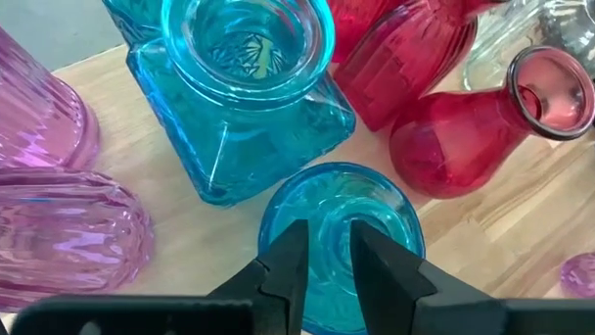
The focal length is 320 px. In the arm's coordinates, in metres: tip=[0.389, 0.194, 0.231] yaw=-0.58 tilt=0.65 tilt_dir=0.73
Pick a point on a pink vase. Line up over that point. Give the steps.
Pink vase: at (44, 133)
Where the gripper would land: (293, 250)
Gap right in the picture ≈ -0.128 m
Gap up in the picture ≈ 0.051 m
Picture right, in the arm's axes = (cos(yaw), sin(yaw)) = (cos(-0.58), sin(-0.58)) = (0.836, -0.548)
Picture up, in the arm's axes = (-sin(yaw), cos(yaw)) = (0.548, 0.836)
Move = gap right × picture right + gap up × picture up = -0.128 × (0.836, -0.548) + 0.051 × (0.548, 0.836) = (-0.079, 0.113) m
Target = tip + move = (0.389, 0.194) + (-0.079, 0.113) = (0.310, 0.307) m
Distance to move = √((-0.079)² + 0.113²) = 0.138 m
Lined up before the move (within 0.02 m)? 0.138 ≥ 0.02, so no
